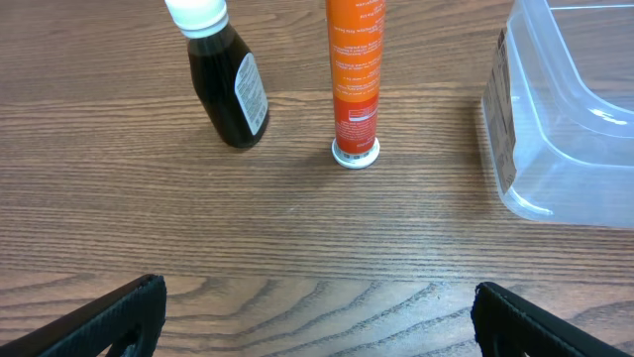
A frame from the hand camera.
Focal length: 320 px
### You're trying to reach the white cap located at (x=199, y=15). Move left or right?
Left, that's it.

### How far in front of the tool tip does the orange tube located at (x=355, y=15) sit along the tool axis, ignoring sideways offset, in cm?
Roughly 8.3 cm.

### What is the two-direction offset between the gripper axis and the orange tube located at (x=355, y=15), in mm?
Go 16 mm to the right and 75 mm up.

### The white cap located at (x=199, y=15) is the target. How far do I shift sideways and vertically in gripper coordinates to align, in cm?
To line the gripper up with the white cap located at (x=199, y=15) in its own frame, it should move 6.2 cm to the left and 7.6 cm up.

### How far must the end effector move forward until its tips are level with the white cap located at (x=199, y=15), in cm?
11.8 cm more.

